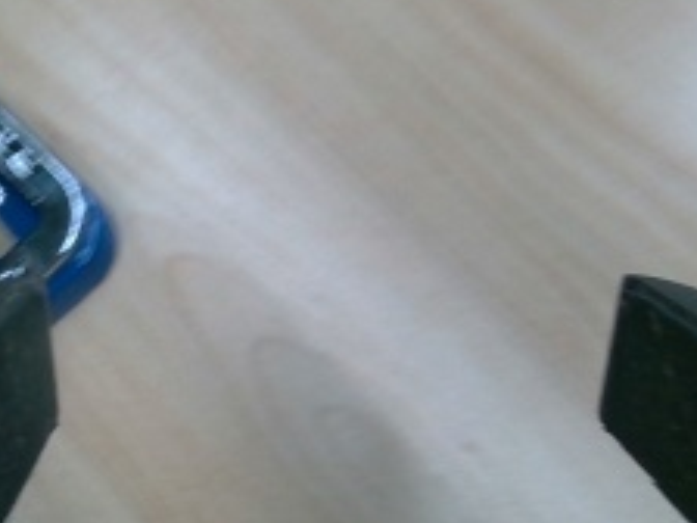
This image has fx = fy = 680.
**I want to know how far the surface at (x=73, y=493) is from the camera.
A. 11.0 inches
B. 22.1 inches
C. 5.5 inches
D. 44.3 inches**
C

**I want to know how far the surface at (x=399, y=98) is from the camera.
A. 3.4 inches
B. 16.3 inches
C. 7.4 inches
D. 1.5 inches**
C

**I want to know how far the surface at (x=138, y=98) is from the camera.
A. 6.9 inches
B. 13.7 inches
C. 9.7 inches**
A

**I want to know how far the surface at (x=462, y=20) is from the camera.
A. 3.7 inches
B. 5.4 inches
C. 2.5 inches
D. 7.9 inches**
D

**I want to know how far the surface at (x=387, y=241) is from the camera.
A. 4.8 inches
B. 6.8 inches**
B

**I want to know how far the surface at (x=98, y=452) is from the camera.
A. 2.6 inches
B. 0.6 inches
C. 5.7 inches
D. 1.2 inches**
C

